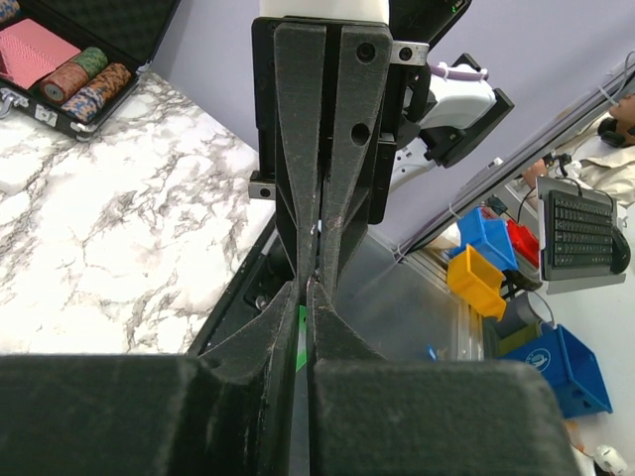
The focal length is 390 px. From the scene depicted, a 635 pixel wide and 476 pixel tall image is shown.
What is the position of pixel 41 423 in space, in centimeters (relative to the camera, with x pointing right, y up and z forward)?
(-2.2, -1.4, 3.0)

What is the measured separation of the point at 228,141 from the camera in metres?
0.83

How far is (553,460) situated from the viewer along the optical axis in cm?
2.8

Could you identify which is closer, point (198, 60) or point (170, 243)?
point (170, 243)

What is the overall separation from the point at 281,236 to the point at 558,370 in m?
2.26

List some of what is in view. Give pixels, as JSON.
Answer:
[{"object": "green keyring", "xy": [300, 343]}]

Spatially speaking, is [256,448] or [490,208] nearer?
[256,448]

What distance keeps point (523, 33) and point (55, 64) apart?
772 mm

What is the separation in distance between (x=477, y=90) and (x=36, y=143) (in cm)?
61.2

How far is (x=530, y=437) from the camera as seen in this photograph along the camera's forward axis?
3.0 centimetres

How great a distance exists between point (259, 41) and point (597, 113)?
709 mm

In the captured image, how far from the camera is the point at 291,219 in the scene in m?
0.20

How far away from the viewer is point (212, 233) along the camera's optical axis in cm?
67.1

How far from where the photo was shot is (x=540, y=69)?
66.5cm

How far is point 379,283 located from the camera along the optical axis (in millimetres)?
862

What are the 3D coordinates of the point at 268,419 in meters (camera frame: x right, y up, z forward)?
(-0.011, -0.036, 0.079)

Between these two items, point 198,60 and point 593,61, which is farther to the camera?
point 198,60

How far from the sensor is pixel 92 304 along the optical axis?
49.2 centimetres
